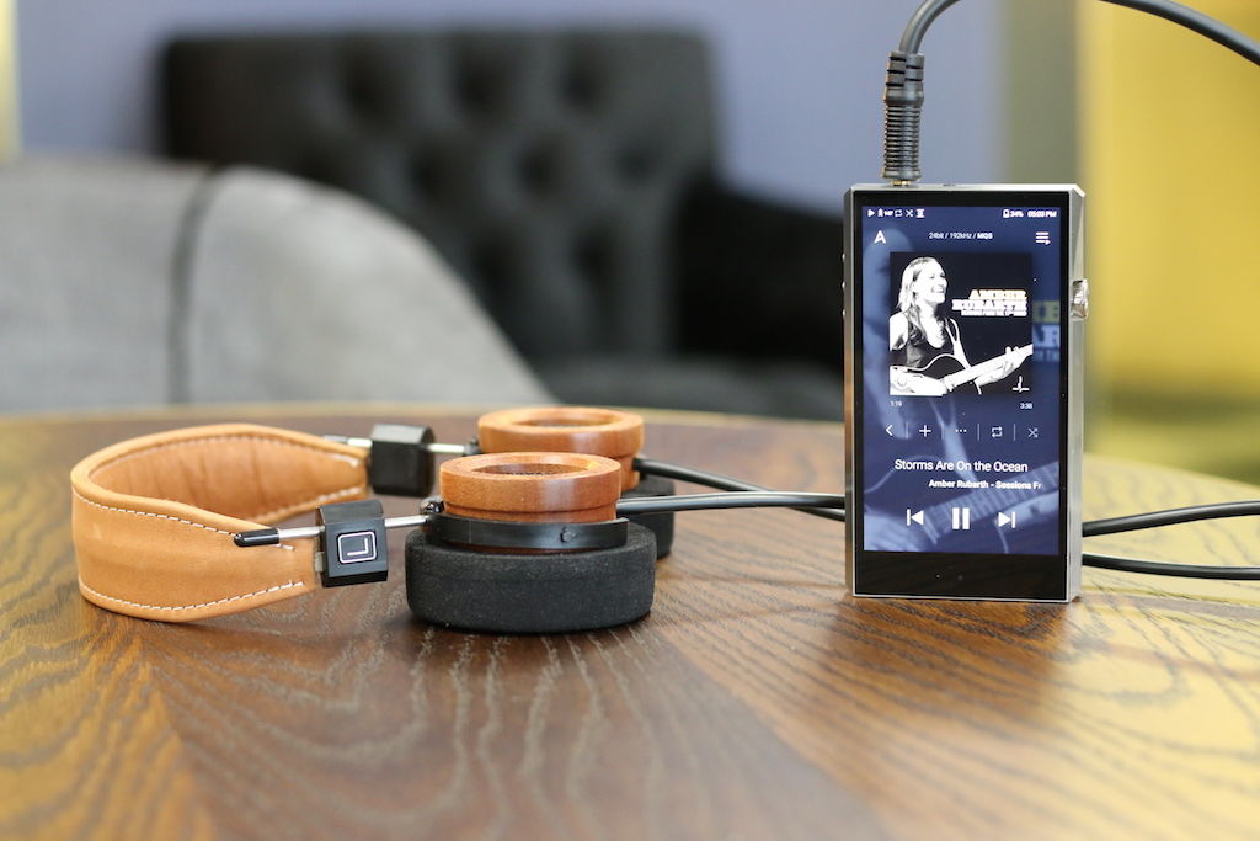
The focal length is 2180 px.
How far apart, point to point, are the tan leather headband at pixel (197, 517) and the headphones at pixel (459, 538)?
8.4 centimetres.
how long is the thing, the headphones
18.3 centimetres.
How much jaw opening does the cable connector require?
1.2 centimetres.
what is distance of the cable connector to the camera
68.4 centimetres.
